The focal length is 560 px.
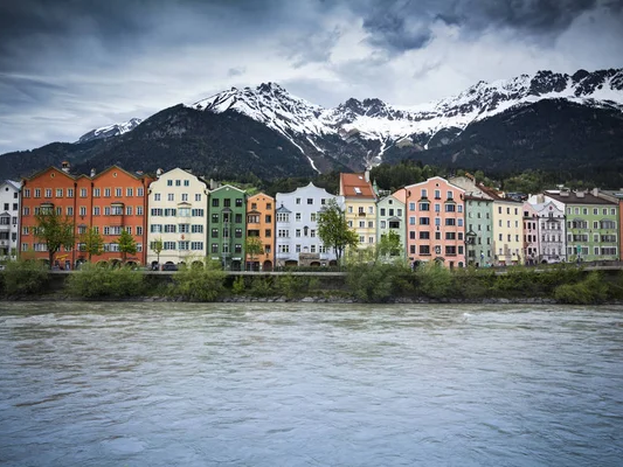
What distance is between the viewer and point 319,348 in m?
30.3

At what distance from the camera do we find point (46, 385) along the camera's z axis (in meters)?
21.3

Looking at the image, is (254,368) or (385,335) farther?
(385,335)

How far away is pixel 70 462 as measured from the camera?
44.6 feet

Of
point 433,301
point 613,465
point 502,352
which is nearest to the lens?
point 613,465

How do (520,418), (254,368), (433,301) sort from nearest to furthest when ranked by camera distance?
(520,418)
(254,368)
(433,301)

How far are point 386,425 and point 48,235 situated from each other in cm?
6960

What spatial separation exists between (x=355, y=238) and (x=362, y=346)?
46187 mm

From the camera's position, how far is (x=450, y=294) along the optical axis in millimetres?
63820

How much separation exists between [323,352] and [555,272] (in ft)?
151

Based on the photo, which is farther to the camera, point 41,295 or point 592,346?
point 41,295

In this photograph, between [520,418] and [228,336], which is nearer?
[520,418]

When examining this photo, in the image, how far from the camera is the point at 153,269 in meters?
78.9

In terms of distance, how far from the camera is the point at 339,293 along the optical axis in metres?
63.9

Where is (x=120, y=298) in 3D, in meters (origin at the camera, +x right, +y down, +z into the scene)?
(-21.35, 7.29, 63.37)

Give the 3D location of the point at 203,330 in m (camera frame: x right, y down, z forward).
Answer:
(-7.14, 6.49, 37.46)

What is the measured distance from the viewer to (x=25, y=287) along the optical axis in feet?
206

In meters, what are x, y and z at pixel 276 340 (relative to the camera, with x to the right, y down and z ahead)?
(-2.07, 6.32, 33.22)

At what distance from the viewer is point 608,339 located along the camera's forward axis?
1337 inches

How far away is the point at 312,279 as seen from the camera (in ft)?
213

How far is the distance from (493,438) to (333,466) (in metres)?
4.98

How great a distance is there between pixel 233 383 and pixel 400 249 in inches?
2316

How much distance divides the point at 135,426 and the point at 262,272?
163 ft
